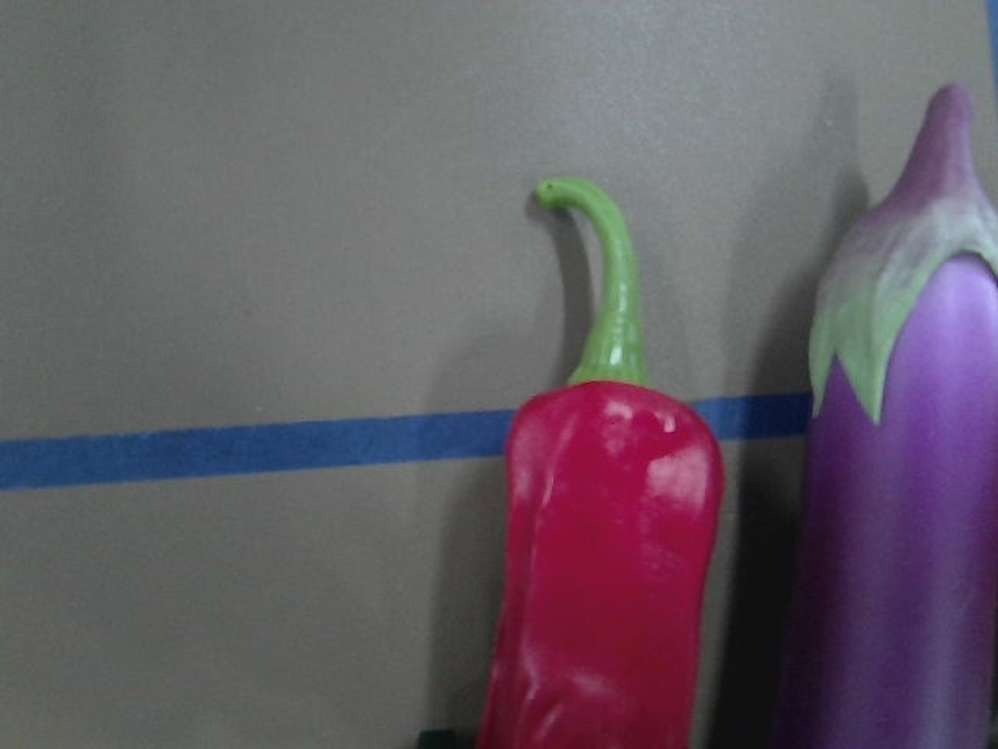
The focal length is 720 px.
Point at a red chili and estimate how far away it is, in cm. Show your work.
Position in the image: (615, 475)
Edges: (507, 461), (723, 482)
Size in pixels = sqrt((723 - 507)**2 + (482 - 461)**2) = 217 px
Real size ~ 4.0 cm
Depth = focal length * real size / size in pixels = 720 * 4.0 / 217 = 13.3 cm
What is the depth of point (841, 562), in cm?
14.0
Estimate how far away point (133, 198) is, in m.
0.15
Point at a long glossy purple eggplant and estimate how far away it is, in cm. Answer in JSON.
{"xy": [889, 651], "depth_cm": 13.4}
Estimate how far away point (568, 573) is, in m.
0.13
